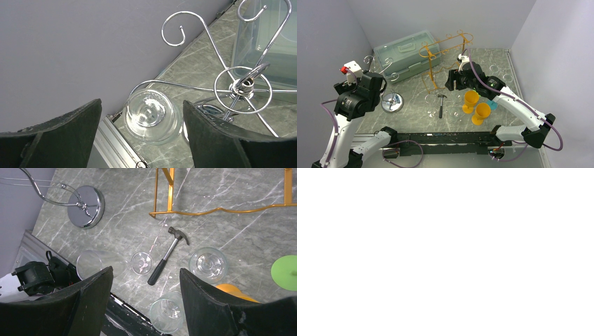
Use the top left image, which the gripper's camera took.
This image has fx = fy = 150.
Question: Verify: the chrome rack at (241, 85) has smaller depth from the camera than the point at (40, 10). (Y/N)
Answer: Y

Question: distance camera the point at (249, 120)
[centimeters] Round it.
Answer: 43

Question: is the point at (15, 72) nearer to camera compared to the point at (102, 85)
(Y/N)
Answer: Y

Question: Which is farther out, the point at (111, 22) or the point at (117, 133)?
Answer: point at (117, 133)

